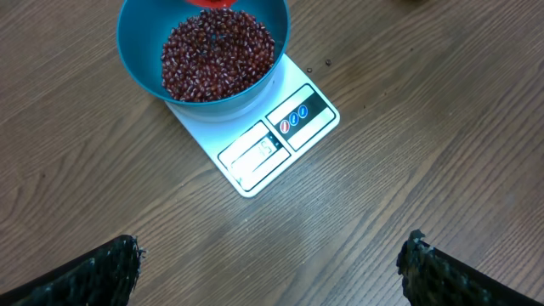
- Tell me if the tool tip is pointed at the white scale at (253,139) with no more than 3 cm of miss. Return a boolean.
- False
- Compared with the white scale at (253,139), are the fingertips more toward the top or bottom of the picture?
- Bottom
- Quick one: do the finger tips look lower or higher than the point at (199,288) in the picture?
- Higher
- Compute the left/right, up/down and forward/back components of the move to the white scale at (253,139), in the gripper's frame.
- Left by 2.3 cm, then down by 5.6 cm, then forward by 22.9 cm
